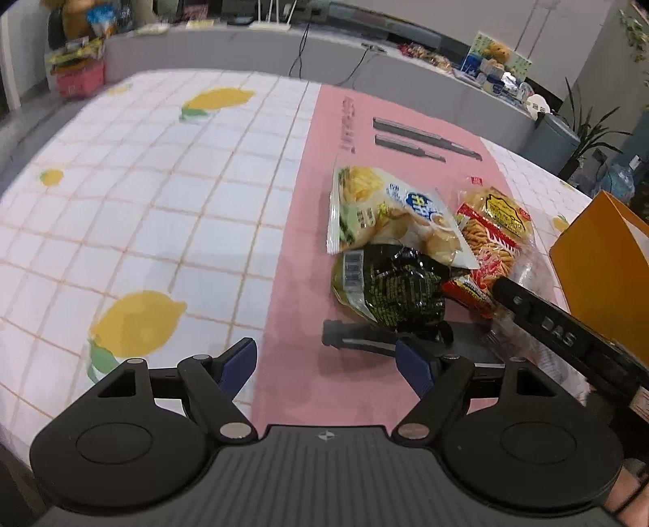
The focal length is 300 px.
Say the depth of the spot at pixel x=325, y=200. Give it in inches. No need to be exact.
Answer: 10 in
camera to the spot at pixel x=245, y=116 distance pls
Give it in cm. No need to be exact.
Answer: 33 cm
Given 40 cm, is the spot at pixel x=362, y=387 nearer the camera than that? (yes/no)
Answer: yes
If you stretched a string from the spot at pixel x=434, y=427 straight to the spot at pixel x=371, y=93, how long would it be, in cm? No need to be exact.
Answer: 150 cm
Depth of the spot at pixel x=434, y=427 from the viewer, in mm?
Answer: 60 mm
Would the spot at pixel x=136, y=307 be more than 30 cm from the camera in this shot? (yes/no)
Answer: no
